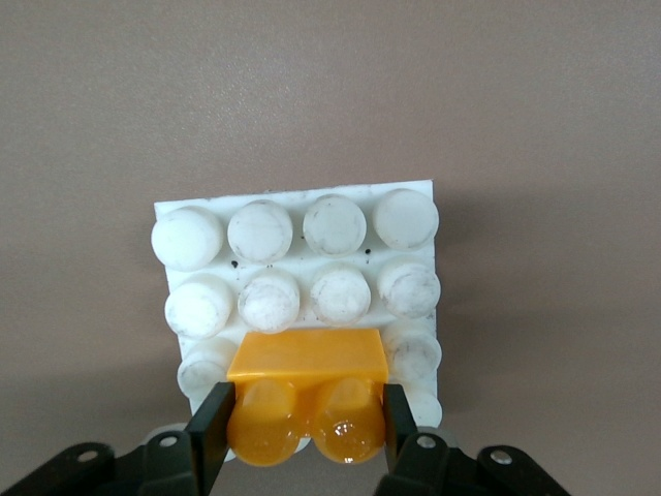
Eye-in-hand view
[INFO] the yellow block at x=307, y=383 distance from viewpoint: 0.151m
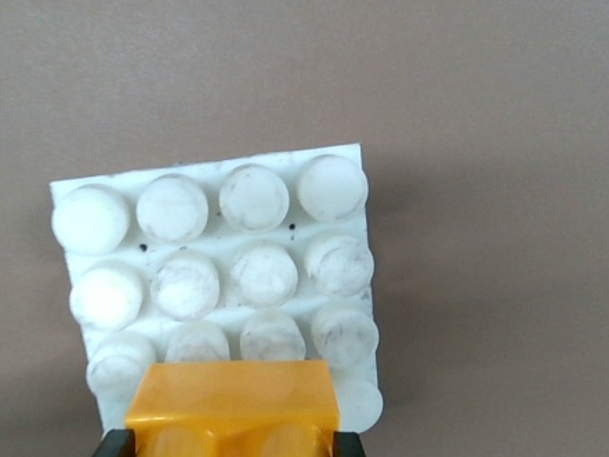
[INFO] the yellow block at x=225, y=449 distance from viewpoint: 0.147m
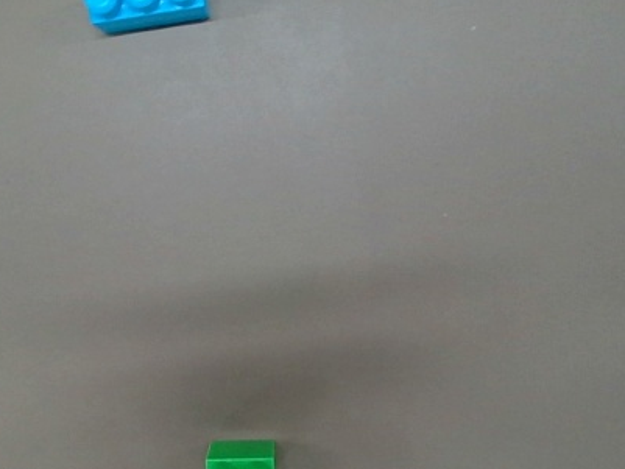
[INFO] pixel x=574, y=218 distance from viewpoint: 0.566m
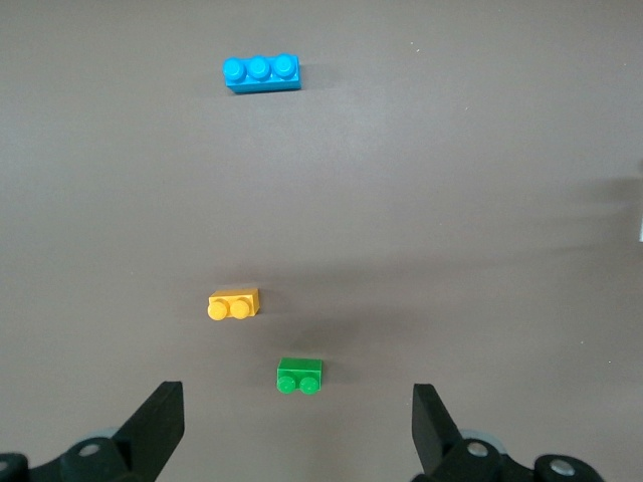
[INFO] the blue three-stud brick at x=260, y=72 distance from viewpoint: 0.483m
